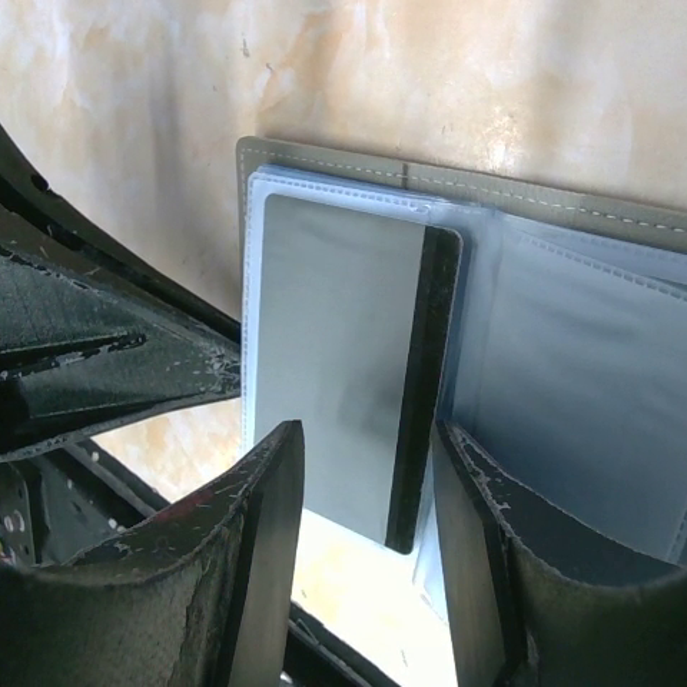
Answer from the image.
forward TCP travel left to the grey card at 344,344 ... 19 millimetres.
